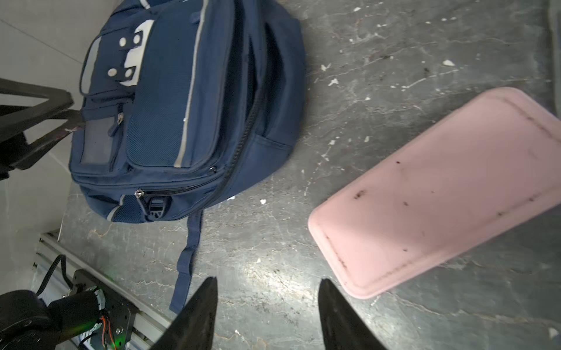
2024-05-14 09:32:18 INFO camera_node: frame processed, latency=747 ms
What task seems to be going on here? A gripper seems to be about to handle the items on the surface, perhaps to pack the bag.
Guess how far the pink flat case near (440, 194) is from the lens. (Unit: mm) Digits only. 166
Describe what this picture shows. A blue backpack and a flat pink object with rounded corners lie on a dark grey marbled surface, with dark gripper fingers at the bottom edge and some wiring and electronics at the lower left.
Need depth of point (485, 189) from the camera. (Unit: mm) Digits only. 155
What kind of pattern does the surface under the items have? Grey marbling with pale veins and specks
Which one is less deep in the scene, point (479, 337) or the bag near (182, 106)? point (479, 337)
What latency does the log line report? 747 ms
